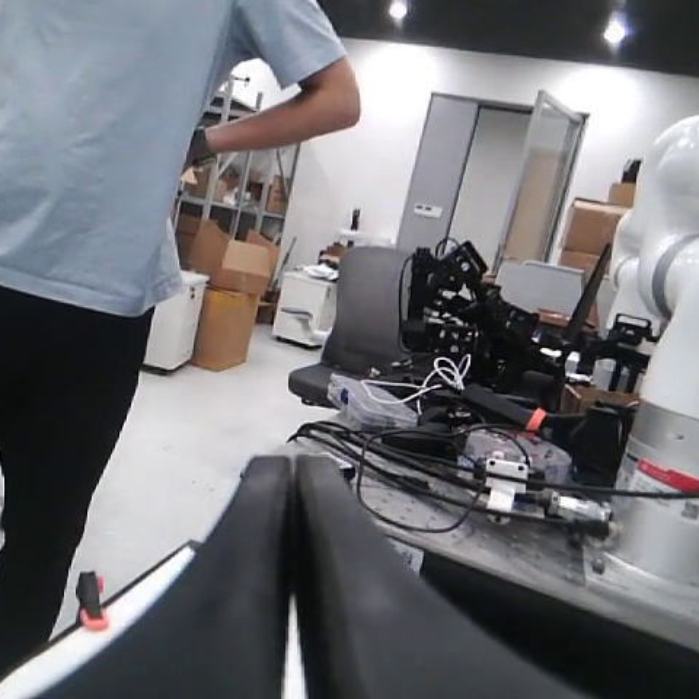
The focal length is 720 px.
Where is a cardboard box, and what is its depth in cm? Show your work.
Position in the image: (594, 219)
Opposite edges: (589, 253), (600, 202)
Size in pixels = sqrt((600 - 589)^2 + (253 - 202)^2) = 52 px
True size ≈ 22.8 cm
Distance from the camera = focal length * true size / size in pixels = 720 * 22.8 / 52 = 315.7 cm
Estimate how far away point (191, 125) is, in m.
1.01
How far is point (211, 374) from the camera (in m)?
3.96
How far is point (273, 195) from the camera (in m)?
6.32
